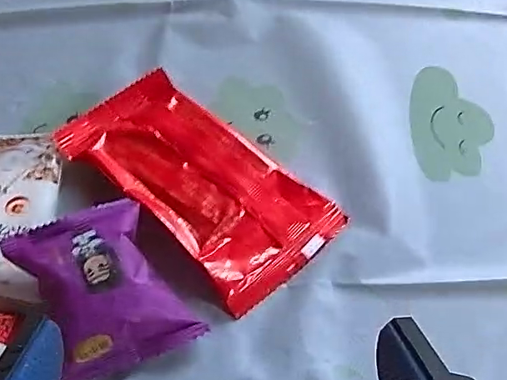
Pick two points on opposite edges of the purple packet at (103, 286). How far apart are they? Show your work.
Actual span ≈ 6.0 cm
Edges: (71, 215), (138, 363)
Span in the image = √((138 - 71)² + (363 - 215)²) = 162 px
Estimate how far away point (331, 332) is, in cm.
18.4
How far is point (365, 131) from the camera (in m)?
0.23
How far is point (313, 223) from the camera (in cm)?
20.4
